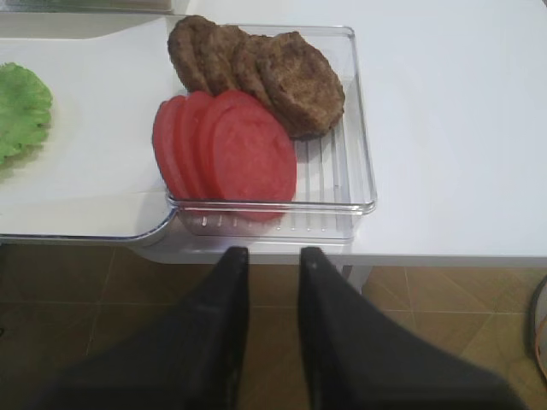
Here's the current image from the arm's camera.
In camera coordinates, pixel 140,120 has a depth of thirty-six centimetres.
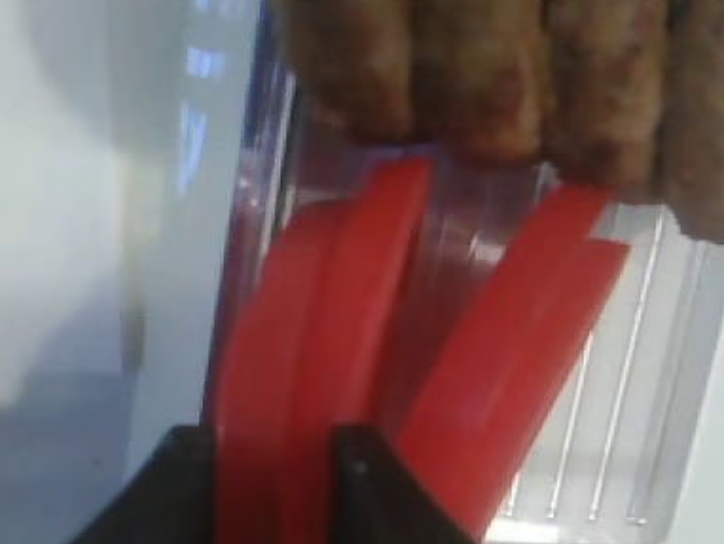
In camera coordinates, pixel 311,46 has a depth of twelve centimetres.
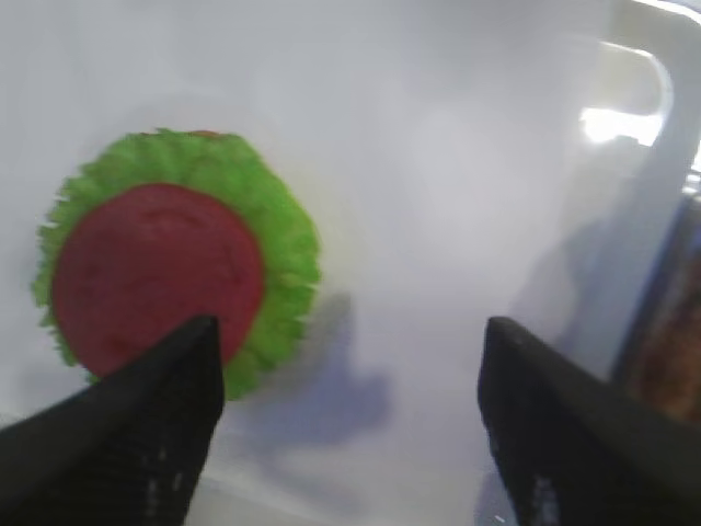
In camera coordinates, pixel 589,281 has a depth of twenty-two centimetres.
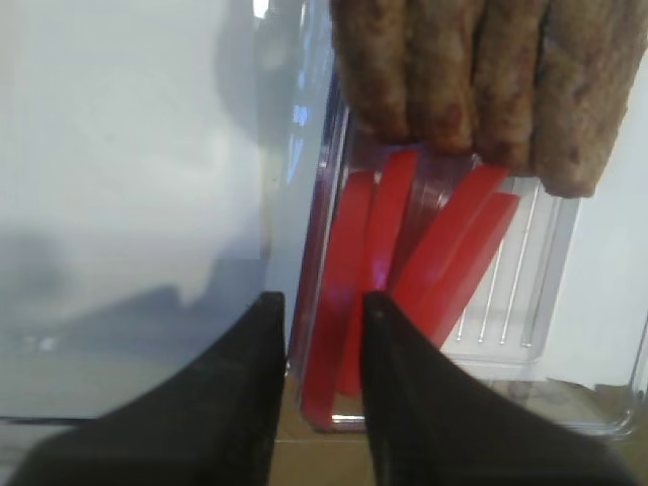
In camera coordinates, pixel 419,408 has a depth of seven centimetres.
